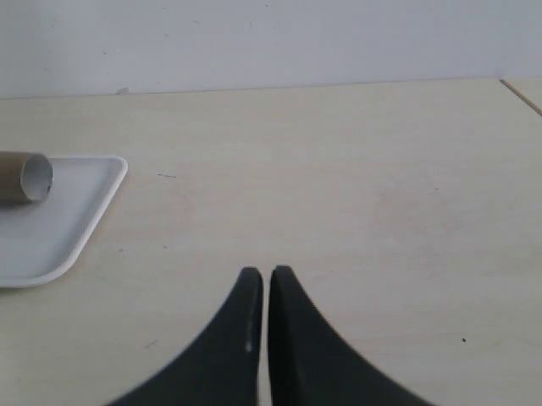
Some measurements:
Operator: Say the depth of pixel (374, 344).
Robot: The range from the camera to pixel (374, 344) is 294 millimetres.
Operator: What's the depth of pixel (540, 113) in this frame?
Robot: From the viewpoint of this photo, pixel (540, 113) is 576 millimetres away.
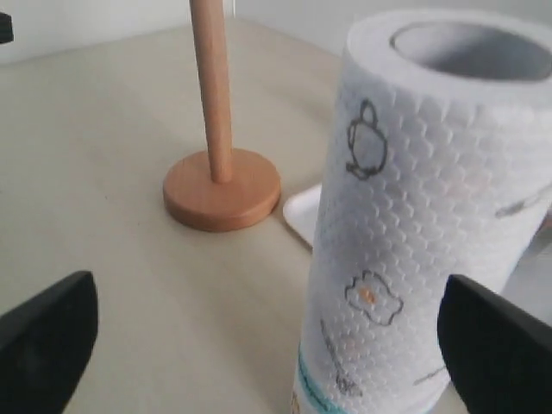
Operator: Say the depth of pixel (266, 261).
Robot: The range from the camera to pixel (266, 261) is 396 millimetres.
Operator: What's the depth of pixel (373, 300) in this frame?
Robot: From the viewpoint of this photo, pixel (373, 300) is 160 millimetres away.
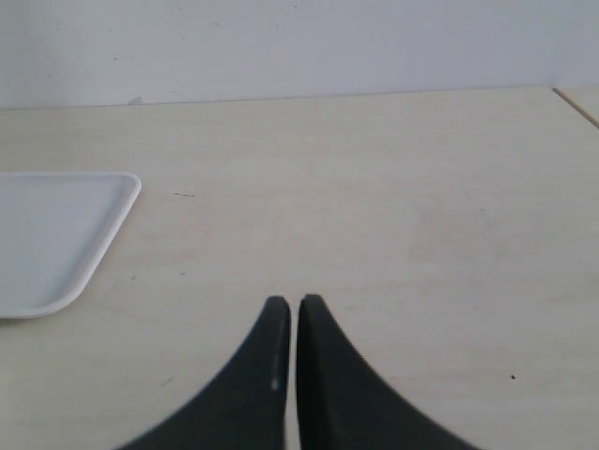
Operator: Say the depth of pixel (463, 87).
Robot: The range from the camera to pixel (463, 87) is 683 millimetres.
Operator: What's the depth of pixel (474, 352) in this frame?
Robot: From the viewpoint of this photo, pixel (474, 352) is 309 millimetres away.
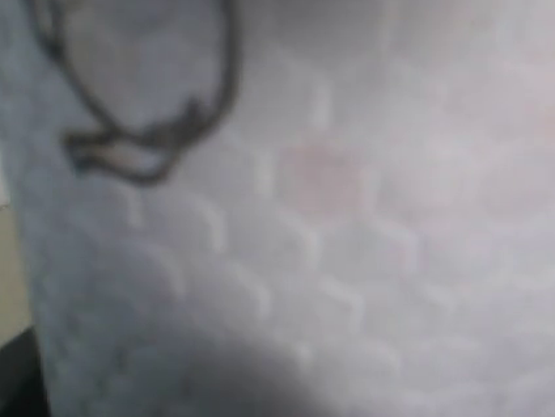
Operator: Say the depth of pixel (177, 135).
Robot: The range from the camera to pixel (177, 135) is 51 millimetres.
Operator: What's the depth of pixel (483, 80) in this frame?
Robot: From the viewpoint of this photo, pixel (483, 80) is 46 millimetres away.
